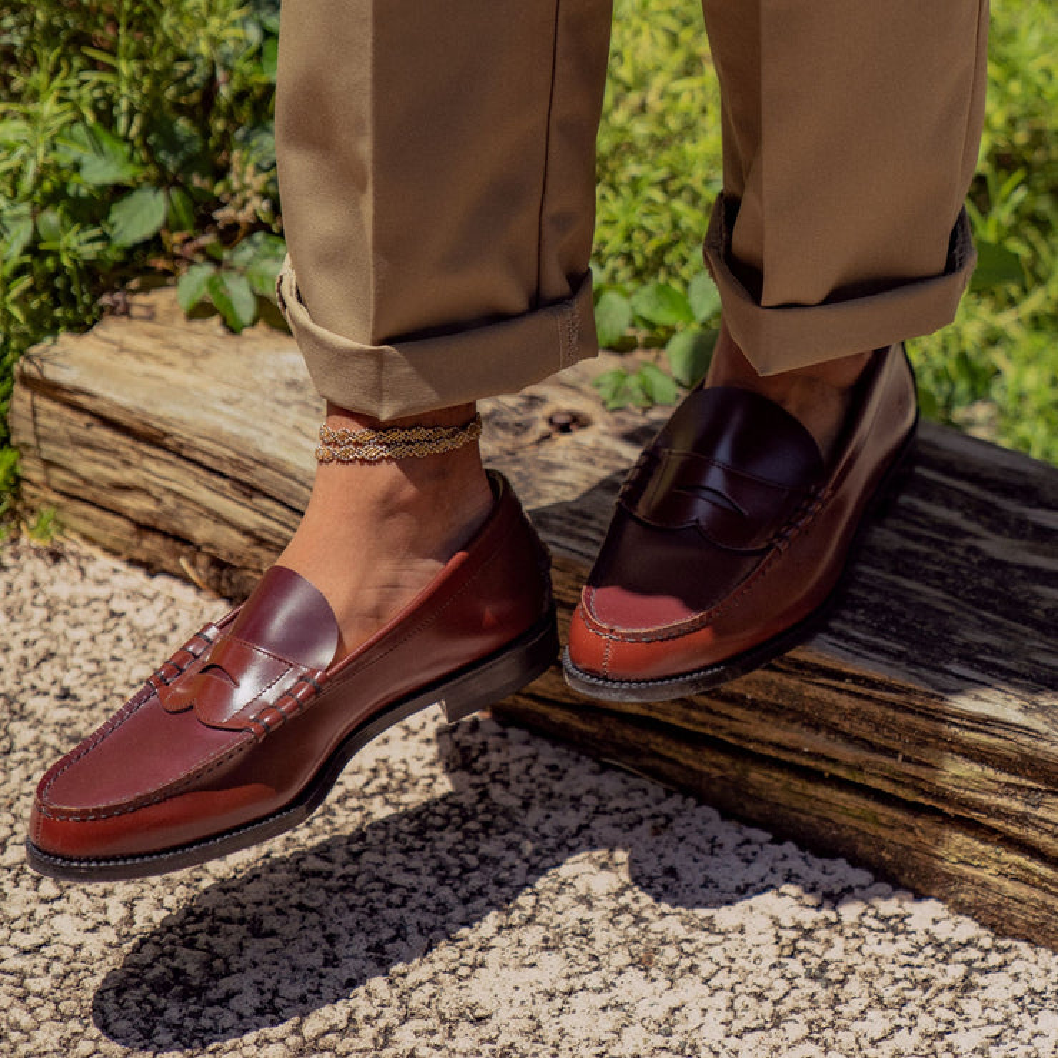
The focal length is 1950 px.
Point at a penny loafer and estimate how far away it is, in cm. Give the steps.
Position in the image: (289, 711)
Edges: (27, 852), (546, 569)
Size in the image = √((546 − 27)² + (852 − 569)²) = 591 px
Actual size ≈ 27.5 cm
Depth = focal length × actual size / size in the image = 1950 × 27.5 / 591 = 90.7 cm
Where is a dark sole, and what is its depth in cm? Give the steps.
Position in the image: (313, 795)
Edges: (52, 877), (558, 645)
Size in the image = √((558 − 52)² + (877 − 645)²) = 557 px
Actual size ≈ 26.8 cm
Depth = focal length × actual size / size in the image = 1950 × 26.8 / 557 = 93.8 cm
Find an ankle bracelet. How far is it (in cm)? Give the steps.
Position in the image: (393, 442)
Edges: (316, 449), (481, 433)
Size in the image = √((481 − 316)² + (449 − 433)²) = 166 px
Actual size ≈ 7.8 cm
Depth = focal length × actual size / size in the image = 1950 × 7.8 / 166 = 91.6 cm
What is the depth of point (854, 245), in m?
0.881
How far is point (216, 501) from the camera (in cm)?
122.0
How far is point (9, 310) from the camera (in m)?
1.306
